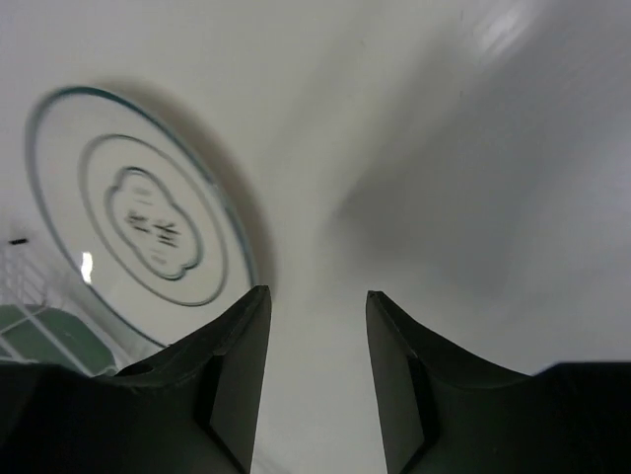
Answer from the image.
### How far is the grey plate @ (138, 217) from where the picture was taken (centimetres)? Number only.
29.5

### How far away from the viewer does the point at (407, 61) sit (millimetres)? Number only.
161

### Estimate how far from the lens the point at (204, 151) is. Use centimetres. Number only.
23.4

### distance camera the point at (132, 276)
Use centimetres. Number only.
33.8

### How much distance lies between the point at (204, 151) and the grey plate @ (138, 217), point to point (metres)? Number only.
0.099

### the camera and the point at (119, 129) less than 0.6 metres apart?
Yes

